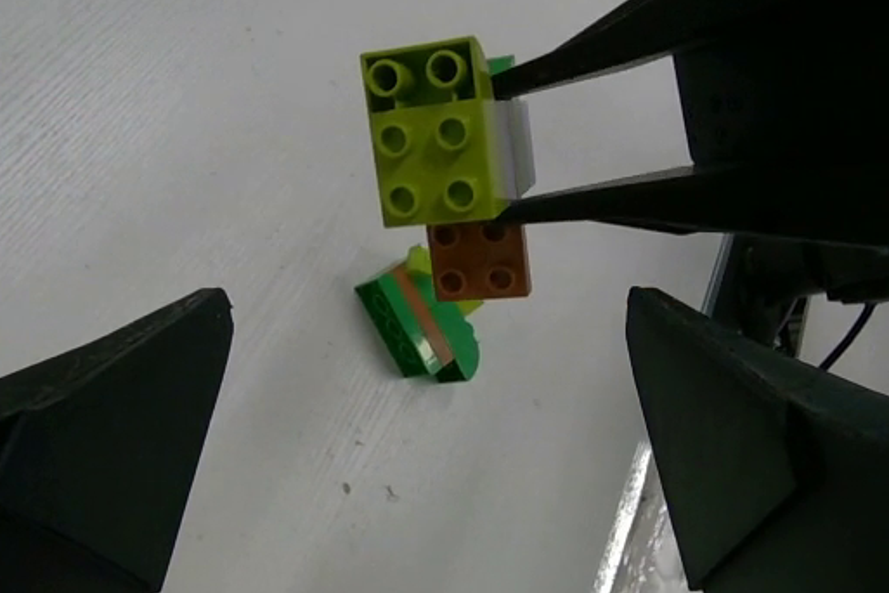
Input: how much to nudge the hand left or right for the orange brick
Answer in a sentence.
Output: It comes to 1.5 centimeters to the right.
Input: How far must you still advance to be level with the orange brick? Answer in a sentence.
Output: The orange brick is 4.8 centimeters ahead.
